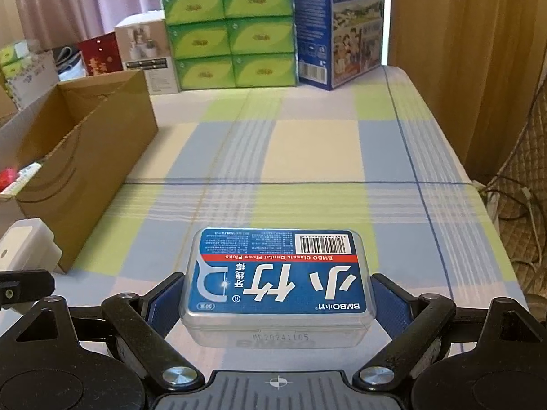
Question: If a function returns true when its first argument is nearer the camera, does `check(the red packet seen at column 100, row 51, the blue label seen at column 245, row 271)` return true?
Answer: no

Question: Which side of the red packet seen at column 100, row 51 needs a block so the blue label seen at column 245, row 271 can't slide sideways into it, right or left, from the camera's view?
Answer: right

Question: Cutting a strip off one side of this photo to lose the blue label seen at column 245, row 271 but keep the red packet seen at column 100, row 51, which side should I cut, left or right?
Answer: right

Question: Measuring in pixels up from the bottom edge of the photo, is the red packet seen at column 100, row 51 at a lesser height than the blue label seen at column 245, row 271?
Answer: no

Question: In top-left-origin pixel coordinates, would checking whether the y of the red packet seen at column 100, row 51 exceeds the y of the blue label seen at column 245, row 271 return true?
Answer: no

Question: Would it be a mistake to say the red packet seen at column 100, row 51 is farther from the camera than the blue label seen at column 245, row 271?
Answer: no

